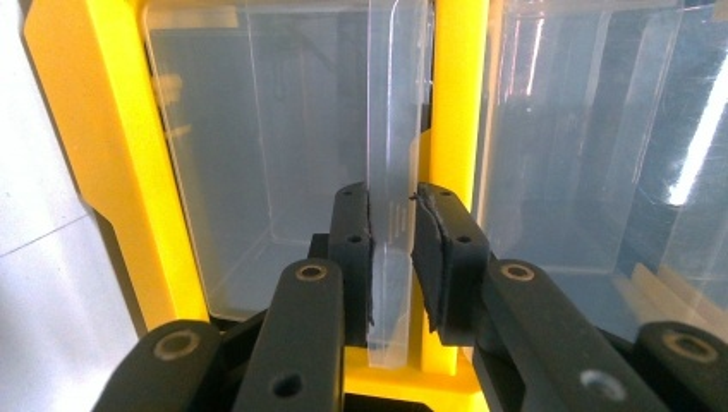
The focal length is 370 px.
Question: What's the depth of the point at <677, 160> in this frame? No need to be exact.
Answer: 149 mm.

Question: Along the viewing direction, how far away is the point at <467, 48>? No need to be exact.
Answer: 87 mm.

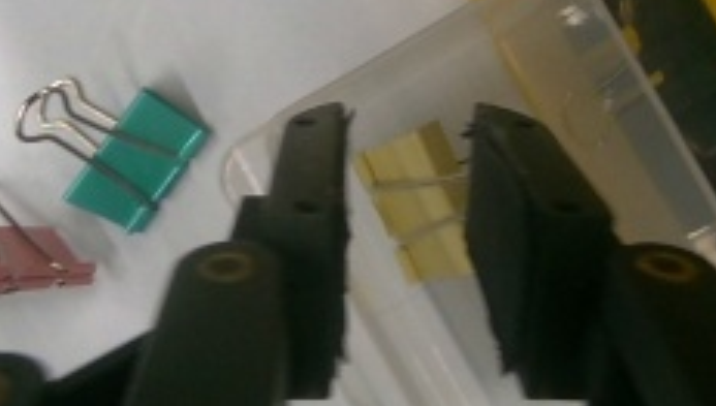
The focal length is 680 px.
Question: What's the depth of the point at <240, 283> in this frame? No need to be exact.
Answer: 71 mm.

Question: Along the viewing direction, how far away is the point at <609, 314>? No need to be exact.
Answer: 74 mm.

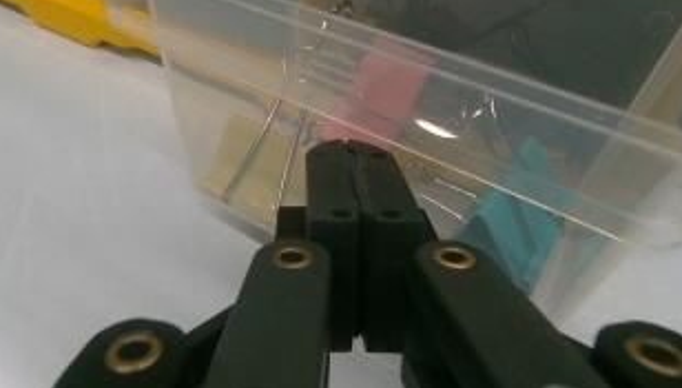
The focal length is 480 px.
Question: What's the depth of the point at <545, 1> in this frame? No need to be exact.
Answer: 130 mm.

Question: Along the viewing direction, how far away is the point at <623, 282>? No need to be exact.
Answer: 181 mm.

